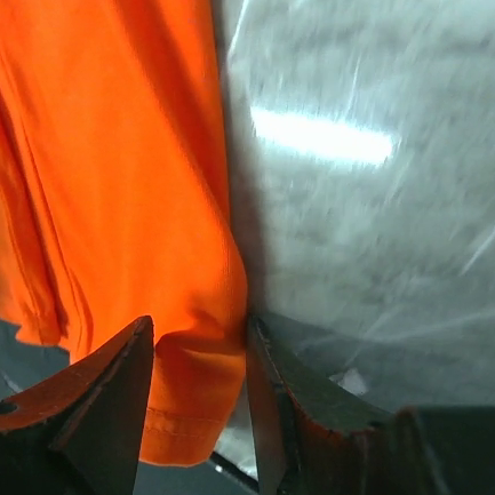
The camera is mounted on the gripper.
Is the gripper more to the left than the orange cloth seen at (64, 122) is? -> no
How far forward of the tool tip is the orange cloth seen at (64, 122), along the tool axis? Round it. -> around 6 cm
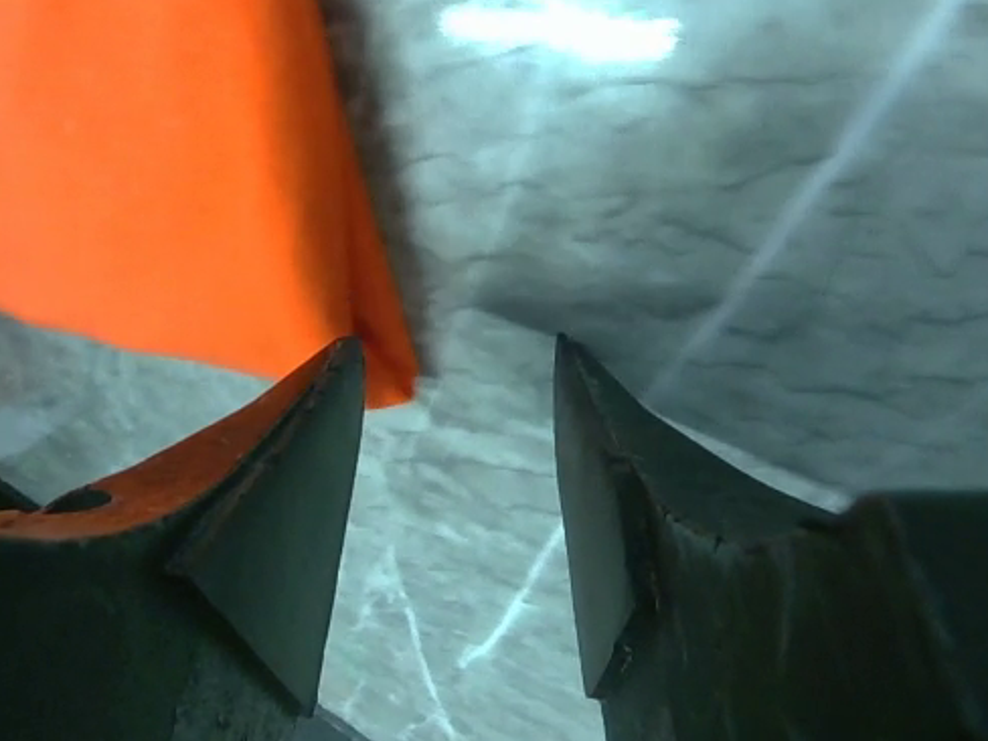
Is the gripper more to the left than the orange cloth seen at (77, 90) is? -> no
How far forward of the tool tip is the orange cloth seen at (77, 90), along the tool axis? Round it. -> around 6 cm
